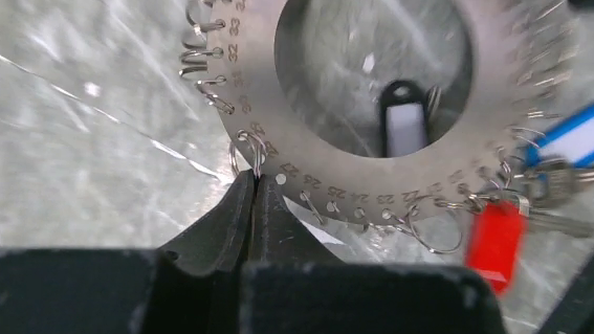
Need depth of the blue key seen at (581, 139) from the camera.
Estimated at 18.2 centimetres.
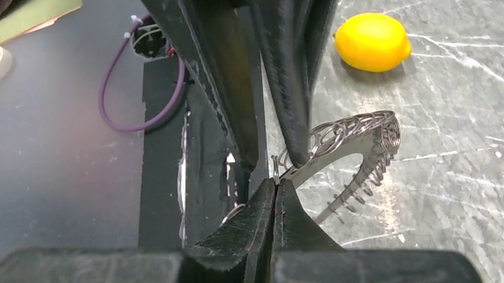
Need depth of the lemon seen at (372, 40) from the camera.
Estimated at 39.1 centimetres.
